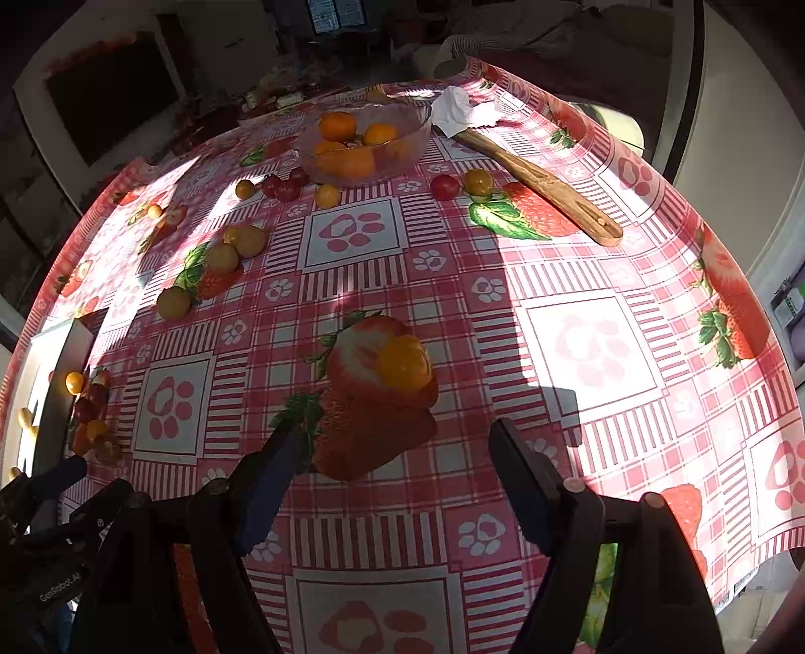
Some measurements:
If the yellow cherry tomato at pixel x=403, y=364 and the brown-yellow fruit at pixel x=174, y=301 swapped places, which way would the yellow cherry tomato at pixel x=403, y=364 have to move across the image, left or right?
Left.
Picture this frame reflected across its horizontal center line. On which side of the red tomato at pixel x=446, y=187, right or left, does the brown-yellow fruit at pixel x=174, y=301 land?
Left.
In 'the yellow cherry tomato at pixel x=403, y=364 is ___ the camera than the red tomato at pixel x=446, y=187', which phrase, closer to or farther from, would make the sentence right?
Closer to.
